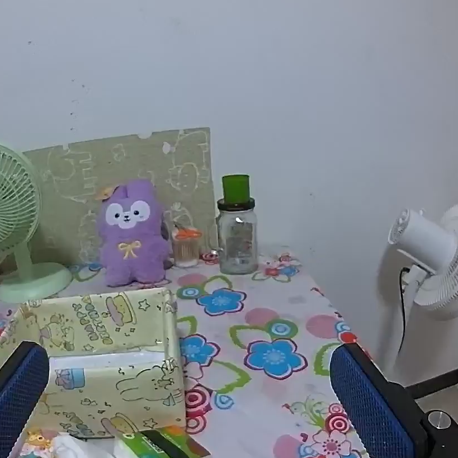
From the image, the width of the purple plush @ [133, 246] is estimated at 12 centimeters.
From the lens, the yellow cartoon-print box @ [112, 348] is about 43 centimeters away.
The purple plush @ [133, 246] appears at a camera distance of 65 centimeters.
